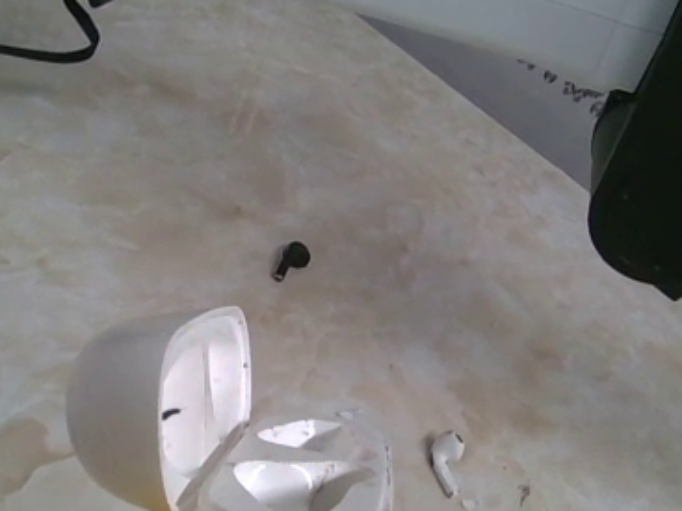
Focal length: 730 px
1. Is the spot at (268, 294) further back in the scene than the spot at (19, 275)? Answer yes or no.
Yes.
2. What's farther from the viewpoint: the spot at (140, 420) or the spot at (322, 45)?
That's the spot at (322, 45).
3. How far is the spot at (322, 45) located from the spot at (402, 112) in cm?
My estimate is 11 cm.
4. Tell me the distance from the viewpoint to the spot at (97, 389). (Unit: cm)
It's roughly 8 cm from the lens.
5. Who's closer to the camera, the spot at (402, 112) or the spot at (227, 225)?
The spot at (227, 225) is nearer.
